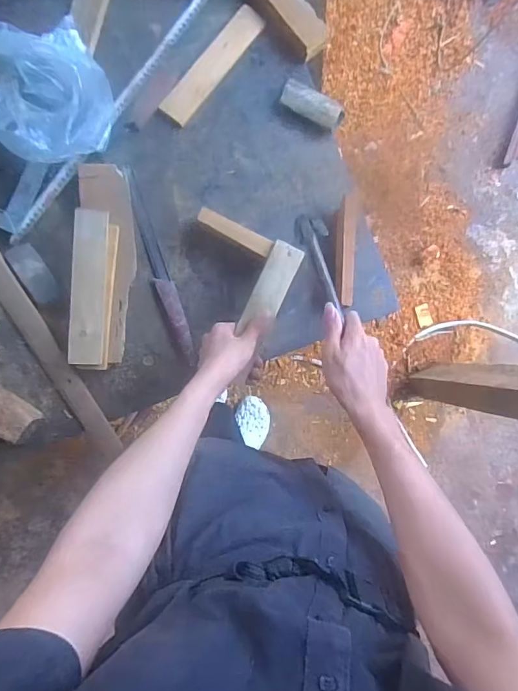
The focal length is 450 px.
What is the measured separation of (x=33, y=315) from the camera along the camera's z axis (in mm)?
698

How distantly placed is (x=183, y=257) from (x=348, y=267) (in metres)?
0.267

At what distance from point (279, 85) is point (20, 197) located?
455 mm

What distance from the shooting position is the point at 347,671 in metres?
0.314

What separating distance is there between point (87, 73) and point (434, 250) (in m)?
1.198

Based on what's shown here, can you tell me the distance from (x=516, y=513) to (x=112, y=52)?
171.6 centimetres

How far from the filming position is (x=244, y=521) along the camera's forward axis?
1.546ft

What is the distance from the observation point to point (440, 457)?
149.6cm

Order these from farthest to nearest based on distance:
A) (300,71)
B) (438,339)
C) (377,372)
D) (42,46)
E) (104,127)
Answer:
(438,339)
(300,71)
(104,127)
(42,46)
(377,372)

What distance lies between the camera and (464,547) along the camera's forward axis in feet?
1.398

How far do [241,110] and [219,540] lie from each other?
66.3 cm

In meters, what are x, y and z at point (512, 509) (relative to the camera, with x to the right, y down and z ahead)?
(0.870, 0.561, 1.515)

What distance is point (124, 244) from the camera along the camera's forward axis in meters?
0.701

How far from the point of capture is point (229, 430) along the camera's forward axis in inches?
33.39

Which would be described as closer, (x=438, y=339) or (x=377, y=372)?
(x=377, y=372)

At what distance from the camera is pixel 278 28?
0.770m

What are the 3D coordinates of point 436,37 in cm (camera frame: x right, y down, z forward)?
(60.6, -104.8, 156.9)

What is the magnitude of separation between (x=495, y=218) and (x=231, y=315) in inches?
49.16

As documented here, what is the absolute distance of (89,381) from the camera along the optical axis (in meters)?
0.701

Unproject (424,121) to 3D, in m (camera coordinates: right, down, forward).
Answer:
(0.559, -0.755, 1.550)

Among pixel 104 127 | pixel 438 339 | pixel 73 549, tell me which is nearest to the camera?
pixel 73 549

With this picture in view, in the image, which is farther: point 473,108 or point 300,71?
point 473,108

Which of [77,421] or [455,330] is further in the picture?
[455,330]
